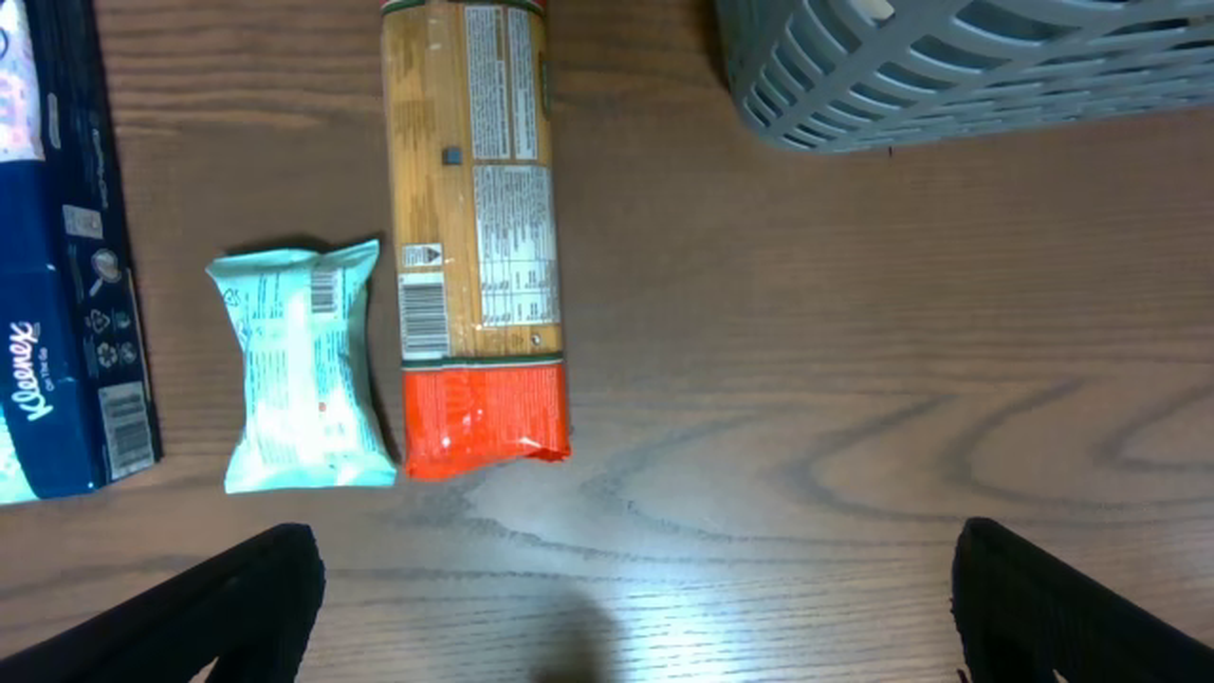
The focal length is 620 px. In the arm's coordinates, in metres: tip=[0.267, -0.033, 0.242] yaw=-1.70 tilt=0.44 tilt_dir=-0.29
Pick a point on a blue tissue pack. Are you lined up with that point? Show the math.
Blue tissue pack: pixel (82, 439)
Going straight down, the gripper lands at: (575, 391)
Offset right in the image: about -0.231 m
Offset up in the image: about -0.017 m
Image right, in the arm's axes = (cos(yaw), sin(yaw)) = (cos(-1.70), sin(-1.70)) = (-0.129, -0.992)
Image up, in the arm's axes = (-sin(yaw), cos(yaw)) = (0.992, -0.129)
Move = offset right * image right + offset up * image up = -0.231 * (-0.129, -0.992) + (-0.017) * (0.992, -0.129) = (0.013, 0.231) m
Goal = tip + move = (0.267, -0.033) + (0.013, 0.231) = (0.280, 0.198) m
Length of the move = sqrt(0.013^2 + 0.231^2) = 0.231 m
Lined up (within 0.02 m)? 0.231 >= 0.02, so no
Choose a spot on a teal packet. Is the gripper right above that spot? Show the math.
Teal packet: pixel (293, 291)
Going straight down, the gripper lands at: (575, 391)
Offset right in the image: about -0.141 m
Offset up in the image: about 0.053 m
Image right, in the arm's axes = (cos(yaw), sin(yaw)) = (cos(-1.70), sin(-1.70)) = (-0.129, -0.992)
Image up, in the arm's axes = (-sin(yaw), cos(yaw)) = (0.992, -0.129)
Move = offset right * image right + offset up * image up = -0.141 * (-0.129, -0.992) + 0.053 * (0.992, -0.129) = (0.071, 0.133) m
Goal = tip + move = (0.267, -0.033) + (0.071, 0.133) = (0.338, 0.100) m
Length of the move = sqrt(0.071^2 + 0.133^2) = 0.151 m
Lined up (within 0.02 m)? 0.151 >= 0.02, so no
